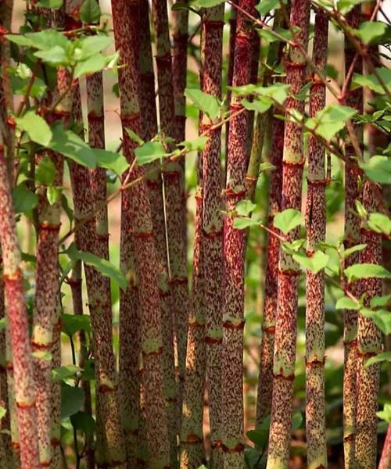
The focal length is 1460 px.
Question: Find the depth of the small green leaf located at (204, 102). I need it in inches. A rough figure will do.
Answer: Around 64 inches.

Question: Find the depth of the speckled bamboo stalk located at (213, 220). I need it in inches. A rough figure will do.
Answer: Around 74 inches.

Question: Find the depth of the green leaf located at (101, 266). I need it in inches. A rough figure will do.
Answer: Around 64 inches.

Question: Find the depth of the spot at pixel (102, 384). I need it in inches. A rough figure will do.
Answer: Around 76 inches.

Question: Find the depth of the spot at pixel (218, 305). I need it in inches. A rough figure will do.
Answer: Around 75 inches.

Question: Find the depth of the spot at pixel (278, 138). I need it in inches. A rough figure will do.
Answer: Around 77 inches.

